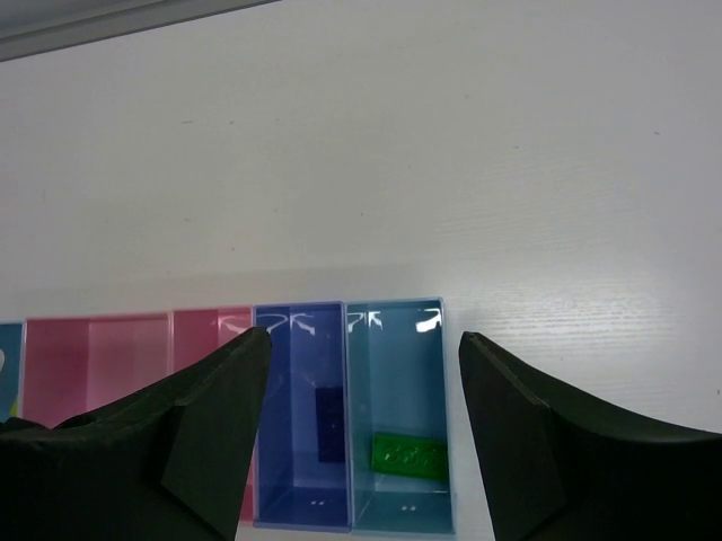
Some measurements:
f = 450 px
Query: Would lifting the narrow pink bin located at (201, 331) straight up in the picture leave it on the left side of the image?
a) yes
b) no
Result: a
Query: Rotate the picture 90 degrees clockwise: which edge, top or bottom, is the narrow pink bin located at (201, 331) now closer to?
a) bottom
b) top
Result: b
